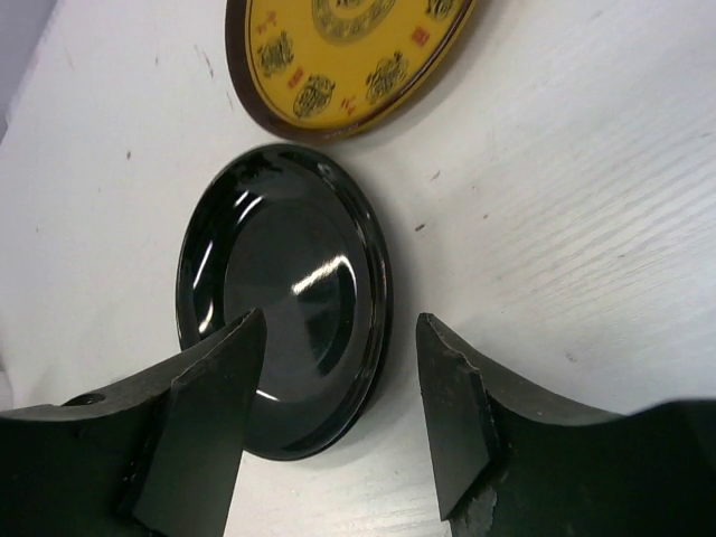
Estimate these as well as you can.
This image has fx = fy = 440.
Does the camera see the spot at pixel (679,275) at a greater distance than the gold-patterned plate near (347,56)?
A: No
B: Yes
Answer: A
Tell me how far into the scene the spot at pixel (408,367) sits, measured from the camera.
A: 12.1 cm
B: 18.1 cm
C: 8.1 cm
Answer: B
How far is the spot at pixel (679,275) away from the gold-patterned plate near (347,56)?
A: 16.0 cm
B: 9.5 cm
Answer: A
